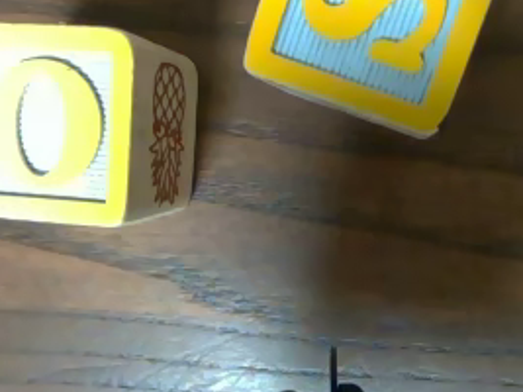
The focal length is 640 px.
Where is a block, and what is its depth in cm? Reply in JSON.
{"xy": [71, 124], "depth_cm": 9.5}
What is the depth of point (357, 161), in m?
0.119
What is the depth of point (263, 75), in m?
0.090
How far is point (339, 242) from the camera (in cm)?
12.1
